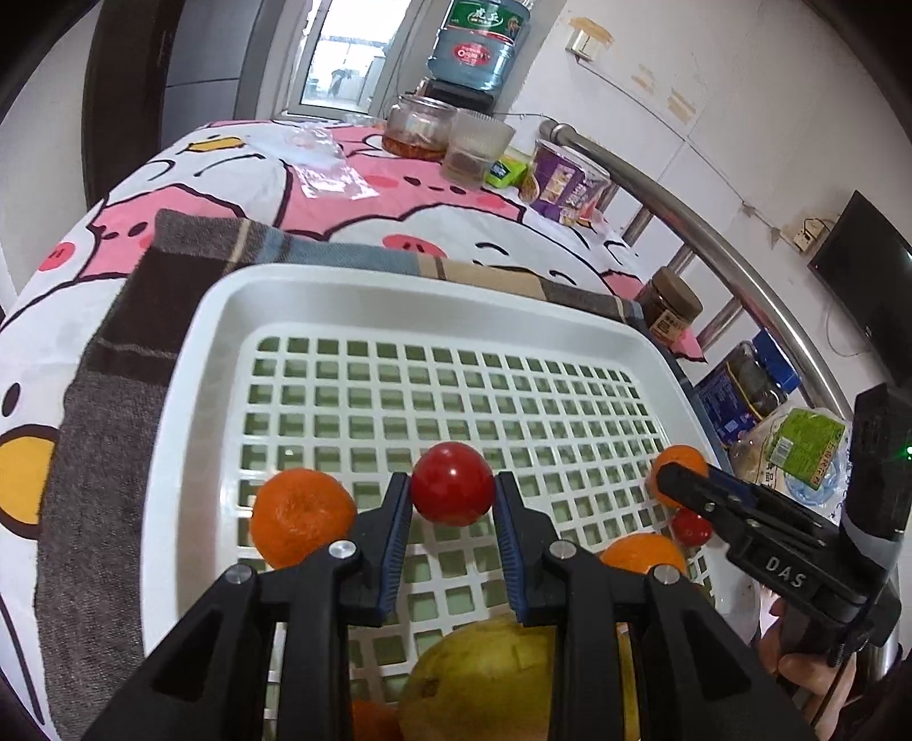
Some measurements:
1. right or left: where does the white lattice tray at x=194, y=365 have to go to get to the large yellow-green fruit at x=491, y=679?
right
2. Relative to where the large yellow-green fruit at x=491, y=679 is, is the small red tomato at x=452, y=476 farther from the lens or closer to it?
farther
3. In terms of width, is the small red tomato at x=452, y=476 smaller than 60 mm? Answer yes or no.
yes
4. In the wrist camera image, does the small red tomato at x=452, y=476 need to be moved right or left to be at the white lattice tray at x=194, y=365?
left
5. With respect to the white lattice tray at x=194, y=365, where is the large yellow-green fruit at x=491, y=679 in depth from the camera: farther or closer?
closer
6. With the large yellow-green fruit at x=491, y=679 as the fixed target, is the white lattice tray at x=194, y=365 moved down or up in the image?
down
